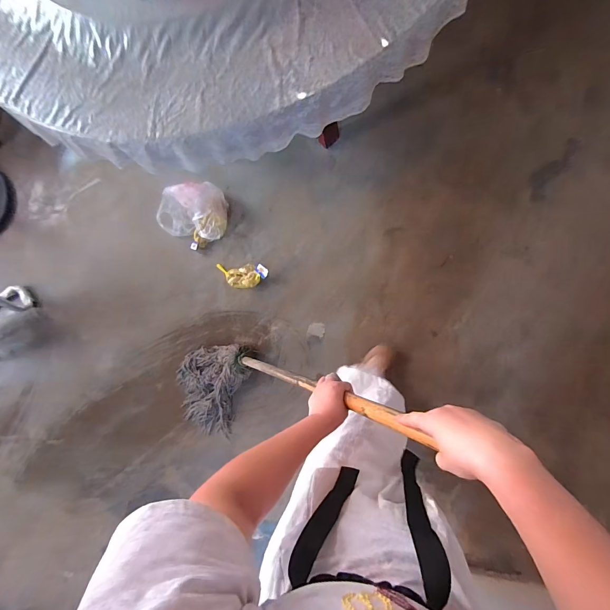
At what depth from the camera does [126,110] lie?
2.391 feet

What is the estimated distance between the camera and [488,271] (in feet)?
4.19

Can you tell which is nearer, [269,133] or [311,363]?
[269,133]

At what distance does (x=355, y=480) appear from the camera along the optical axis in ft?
1.67

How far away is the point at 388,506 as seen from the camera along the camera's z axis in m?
0.48

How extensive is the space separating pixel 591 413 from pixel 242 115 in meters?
1.54

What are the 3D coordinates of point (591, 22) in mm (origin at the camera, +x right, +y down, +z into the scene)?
(1163, -1144, 1317)

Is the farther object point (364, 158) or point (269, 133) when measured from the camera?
point (364, 158)

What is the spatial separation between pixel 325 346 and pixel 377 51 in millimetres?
956

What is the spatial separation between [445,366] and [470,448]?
1.02m

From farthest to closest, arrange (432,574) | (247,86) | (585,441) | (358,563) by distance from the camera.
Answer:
1. (585,441)
2. (247,86)
3. (358,563)
4. (432,574)

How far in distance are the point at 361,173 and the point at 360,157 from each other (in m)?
0.08

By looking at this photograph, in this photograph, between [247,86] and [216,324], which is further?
[216,324]

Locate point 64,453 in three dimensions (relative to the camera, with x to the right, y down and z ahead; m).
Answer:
(-1.114, 0.686, 1.505)

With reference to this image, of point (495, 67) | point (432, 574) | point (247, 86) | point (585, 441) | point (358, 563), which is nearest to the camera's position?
point (432, 574)

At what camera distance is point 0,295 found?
1483mm

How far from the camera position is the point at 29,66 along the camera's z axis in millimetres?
780

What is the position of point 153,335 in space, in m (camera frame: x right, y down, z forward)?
(-0.691, 0.141, 1.484)

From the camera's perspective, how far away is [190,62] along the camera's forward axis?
71.1 centimetres

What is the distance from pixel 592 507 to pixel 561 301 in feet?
2.50

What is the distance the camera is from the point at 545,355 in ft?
4.07

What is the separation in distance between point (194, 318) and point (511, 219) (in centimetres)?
138.5

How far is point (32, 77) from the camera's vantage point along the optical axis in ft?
2.55
